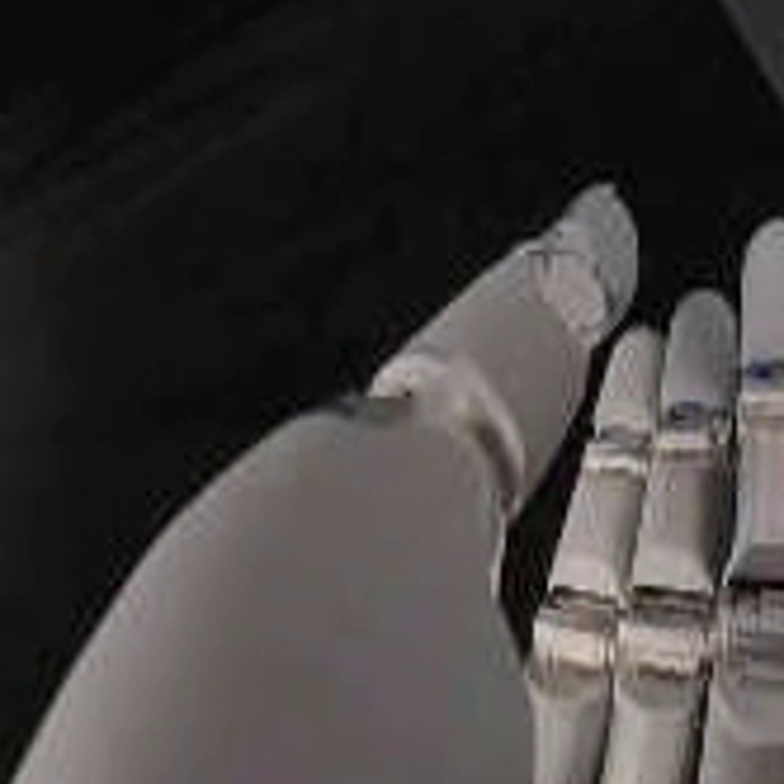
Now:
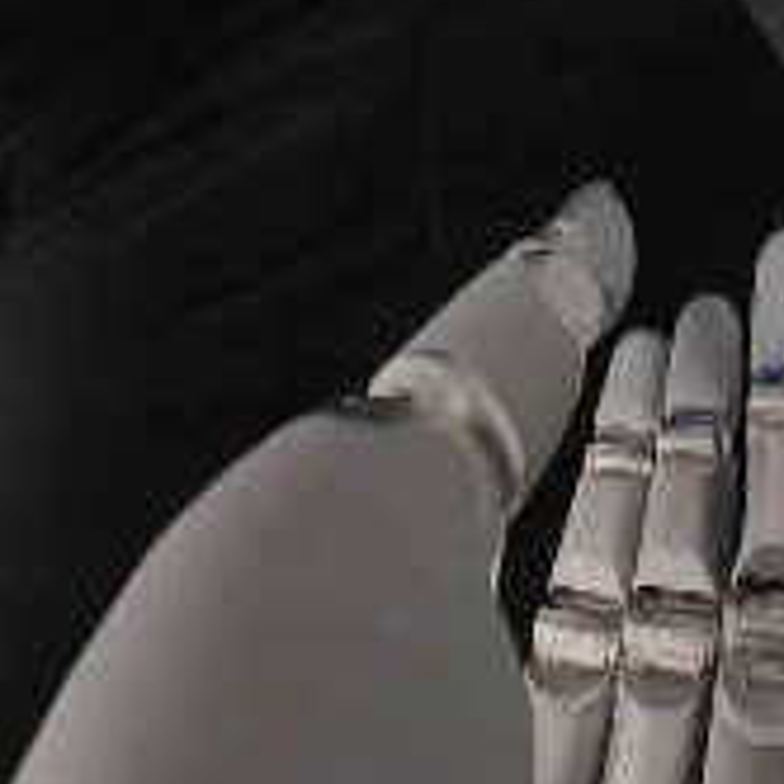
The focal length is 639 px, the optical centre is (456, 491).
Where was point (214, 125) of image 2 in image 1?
[189, 116]
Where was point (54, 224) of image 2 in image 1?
[28, 219]
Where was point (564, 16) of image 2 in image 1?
[535, 1]
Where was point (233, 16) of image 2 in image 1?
[206, 7]
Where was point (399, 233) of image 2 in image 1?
[373, 220]
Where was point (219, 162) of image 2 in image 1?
[194, 154]
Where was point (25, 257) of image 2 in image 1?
[1, 253]
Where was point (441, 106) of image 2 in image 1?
[414, 92]
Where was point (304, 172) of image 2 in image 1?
[279, 161]
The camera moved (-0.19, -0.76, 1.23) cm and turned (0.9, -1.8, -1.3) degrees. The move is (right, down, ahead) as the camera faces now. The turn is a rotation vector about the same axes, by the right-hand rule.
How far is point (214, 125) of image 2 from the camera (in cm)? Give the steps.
Same point in image 1: (189, 116)
Lens distortion: too large to triangulate
Depth: about 132.6 cm
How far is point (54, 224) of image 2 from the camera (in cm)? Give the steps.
Same point in image 1: (28, 219)
Lens distortion: too large to triangulate
Depth: about 145.5 cm
